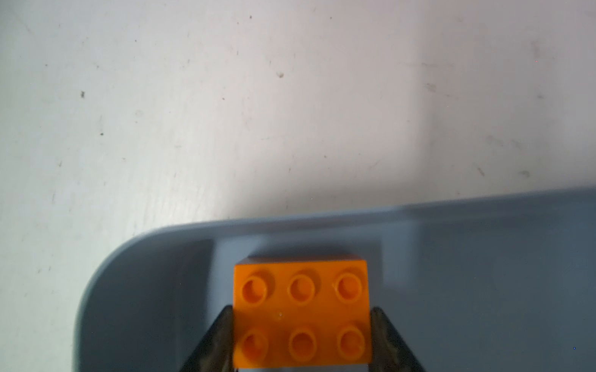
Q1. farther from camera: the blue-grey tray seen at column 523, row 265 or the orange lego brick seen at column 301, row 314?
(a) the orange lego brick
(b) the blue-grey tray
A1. (b) the blue-grey tray

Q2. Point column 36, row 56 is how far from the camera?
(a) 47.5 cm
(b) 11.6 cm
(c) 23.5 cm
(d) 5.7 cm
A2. (b) 11.6 cm

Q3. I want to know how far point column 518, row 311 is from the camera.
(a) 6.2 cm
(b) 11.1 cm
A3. (b) 11.1 cm

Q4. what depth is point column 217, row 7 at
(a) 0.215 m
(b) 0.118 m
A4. (b) 0.118 m

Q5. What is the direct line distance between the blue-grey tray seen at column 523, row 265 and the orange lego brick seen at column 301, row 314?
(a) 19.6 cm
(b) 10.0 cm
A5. (b) 10.0 cm

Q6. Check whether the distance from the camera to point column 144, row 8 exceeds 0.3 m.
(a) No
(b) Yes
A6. (a) No

